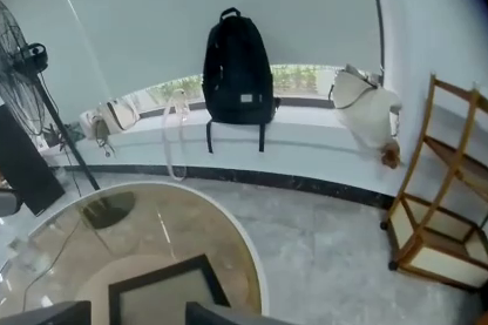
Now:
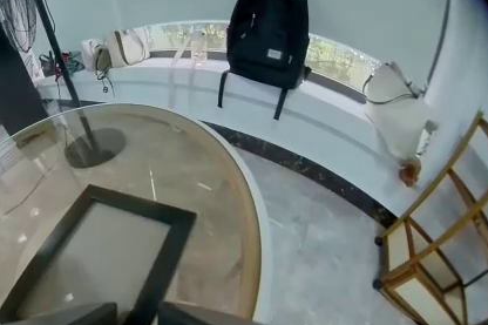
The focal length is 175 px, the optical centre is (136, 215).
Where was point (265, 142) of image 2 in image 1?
[258, 172]
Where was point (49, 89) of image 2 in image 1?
[55, 158]
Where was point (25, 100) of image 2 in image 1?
[37, 172]
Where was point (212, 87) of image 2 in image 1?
[201, 137]
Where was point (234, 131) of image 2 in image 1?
[228, 170]
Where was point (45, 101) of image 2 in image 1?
[52, 168]
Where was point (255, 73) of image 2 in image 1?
[234, 118]
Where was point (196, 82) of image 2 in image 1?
[186, 136]
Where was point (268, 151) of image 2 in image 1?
[262, 179]
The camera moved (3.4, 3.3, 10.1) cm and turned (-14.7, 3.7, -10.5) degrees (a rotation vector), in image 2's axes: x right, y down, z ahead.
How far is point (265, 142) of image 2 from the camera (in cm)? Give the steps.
In image 1: (258, 172)
Lens distortion: too large to triangulate
Estimated depth ≈ 73.9 cm
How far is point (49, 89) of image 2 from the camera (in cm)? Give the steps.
In image 1: (55, 158)
Lens distortion: too large to triangulate
Estimated depth ≈ 180.4 cm
